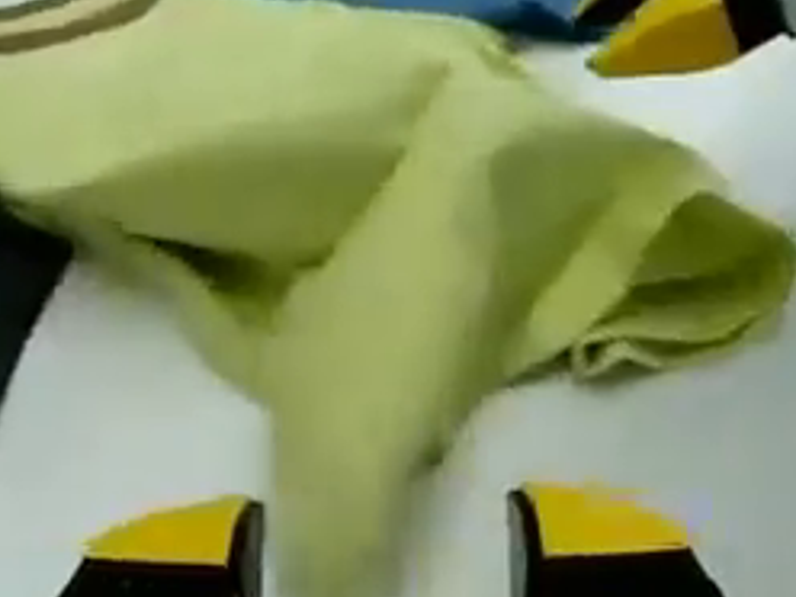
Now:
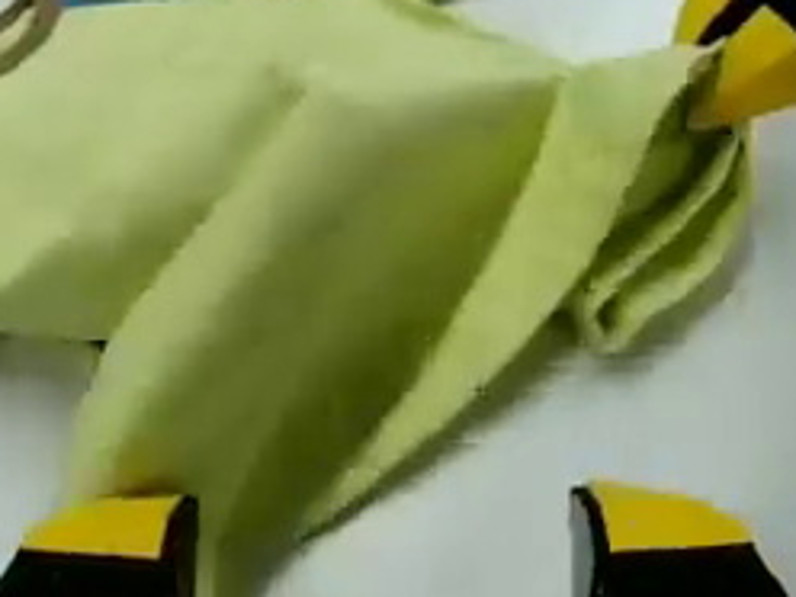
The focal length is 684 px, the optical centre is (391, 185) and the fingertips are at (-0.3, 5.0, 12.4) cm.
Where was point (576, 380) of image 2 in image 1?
[572, 405]
